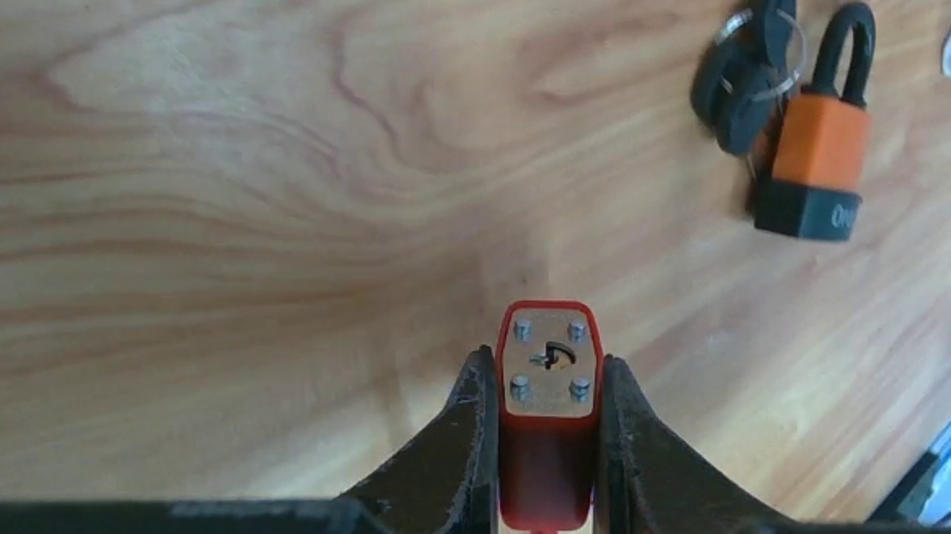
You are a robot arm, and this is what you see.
Find the distance between the padlock at 806,191 and the camera. Roughly is fine.
20 cm

